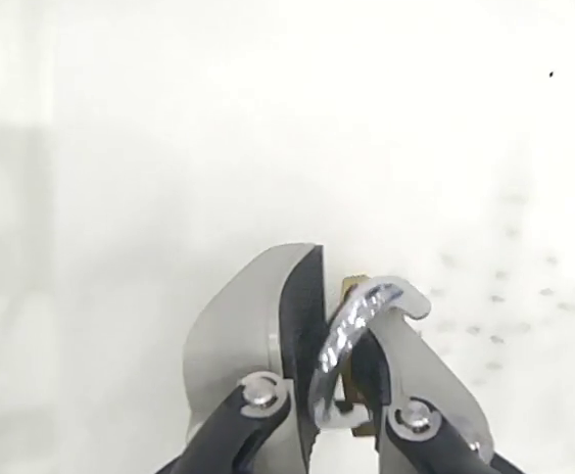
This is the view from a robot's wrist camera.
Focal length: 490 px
Between the spot at <495, 250> and the silver shackle near <353, 330>, the lens is nearest to the silver shackle near <353, 330>.
The depth at the spot at <453, 0> is 16 centimeters.
In this image, the depth of the spot at <315, 109> is roughly 15 centimeters.
From the camera's viewpoint, the farther of the spot at <219, 81> and the spot at <518, 432> is the spot at <518, 432>.
The depth of the spot at <279, 268> is 12 centimeters.
